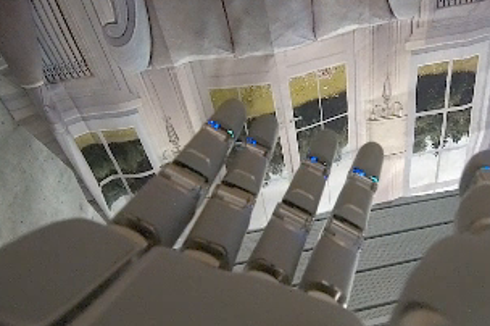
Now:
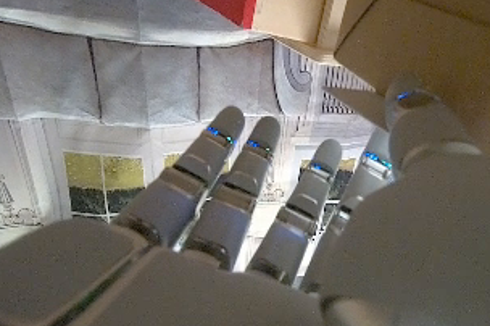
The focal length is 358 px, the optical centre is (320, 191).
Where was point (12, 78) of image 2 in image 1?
[165, 28]
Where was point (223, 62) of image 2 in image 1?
out of view
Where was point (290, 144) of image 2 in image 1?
[406, 50]
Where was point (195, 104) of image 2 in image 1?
[311, 22]
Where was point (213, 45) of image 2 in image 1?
out of view
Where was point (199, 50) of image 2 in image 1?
out of view
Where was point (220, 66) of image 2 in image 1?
out of view
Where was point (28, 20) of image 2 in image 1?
out of view
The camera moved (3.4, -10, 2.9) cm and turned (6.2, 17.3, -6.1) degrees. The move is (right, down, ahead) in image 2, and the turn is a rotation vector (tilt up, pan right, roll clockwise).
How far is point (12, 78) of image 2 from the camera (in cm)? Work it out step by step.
Match in image 1: (165, 28)
Lens distortion: small, but non-square pixels can throw off triangulation
Estimated depth ~ 63.1 cm
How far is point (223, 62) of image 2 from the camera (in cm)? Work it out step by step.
Match in image 1: out of view, so can't triangulate
Estimated depth ~ 74.2 cm
